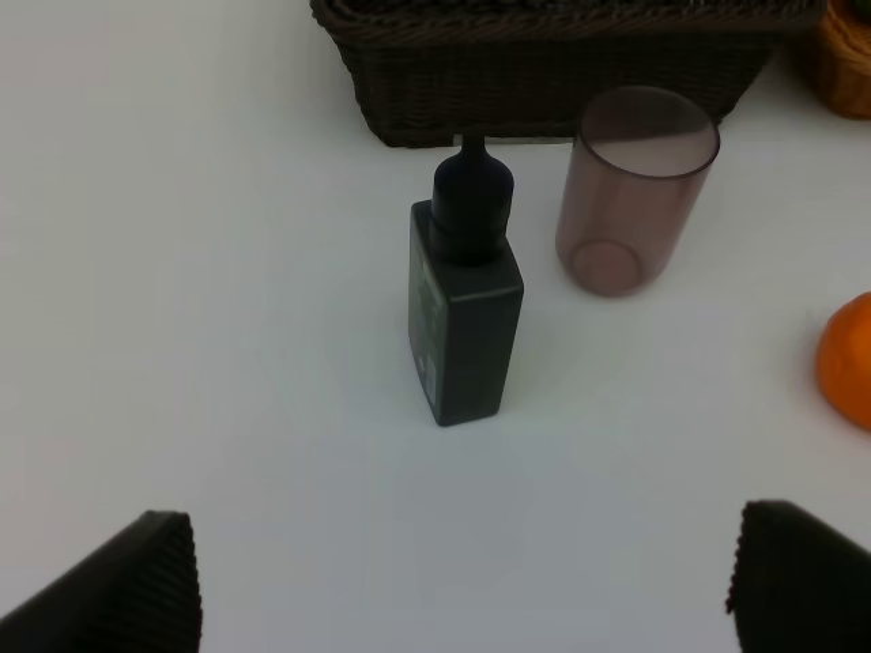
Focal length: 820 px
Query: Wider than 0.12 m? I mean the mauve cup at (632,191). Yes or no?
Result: no
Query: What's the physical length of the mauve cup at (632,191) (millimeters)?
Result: about 113 mm
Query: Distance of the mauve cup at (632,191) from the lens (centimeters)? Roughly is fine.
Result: about 39 cm
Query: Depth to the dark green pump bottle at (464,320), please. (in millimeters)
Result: about 342 mm
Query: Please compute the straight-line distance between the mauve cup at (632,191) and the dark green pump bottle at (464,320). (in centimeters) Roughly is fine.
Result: about 11 cm
